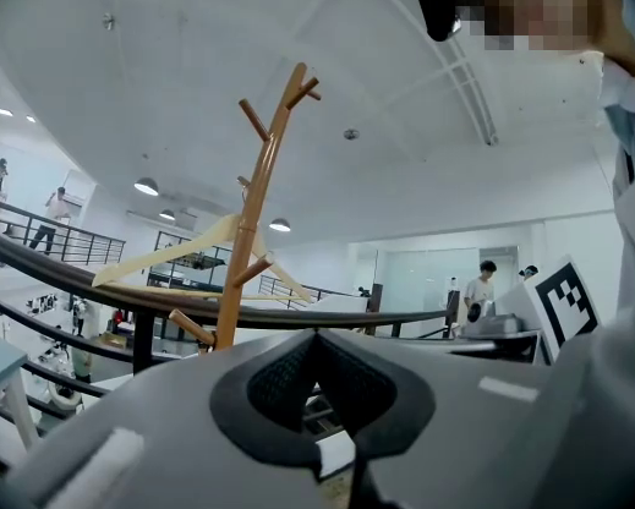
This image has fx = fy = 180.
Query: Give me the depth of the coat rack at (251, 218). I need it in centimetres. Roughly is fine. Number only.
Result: 30
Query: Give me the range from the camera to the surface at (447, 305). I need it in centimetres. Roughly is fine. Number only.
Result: 229
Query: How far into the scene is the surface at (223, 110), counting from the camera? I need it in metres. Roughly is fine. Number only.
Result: 2.37
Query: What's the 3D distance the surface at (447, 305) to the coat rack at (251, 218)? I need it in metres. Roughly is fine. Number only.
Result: 2.91
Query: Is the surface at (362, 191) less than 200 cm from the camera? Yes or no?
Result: No.
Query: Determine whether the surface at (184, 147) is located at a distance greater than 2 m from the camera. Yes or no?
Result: Yes.
